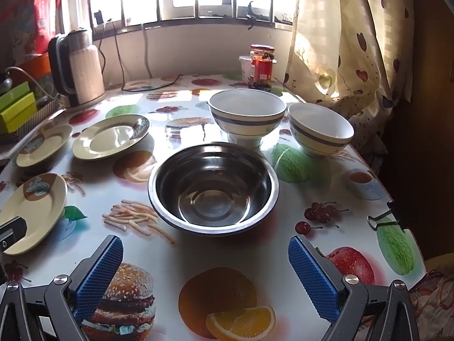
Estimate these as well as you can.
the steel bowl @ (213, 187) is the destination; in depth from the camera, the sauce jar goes closer
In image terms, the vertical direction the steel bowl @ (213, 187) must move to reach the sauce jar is up.
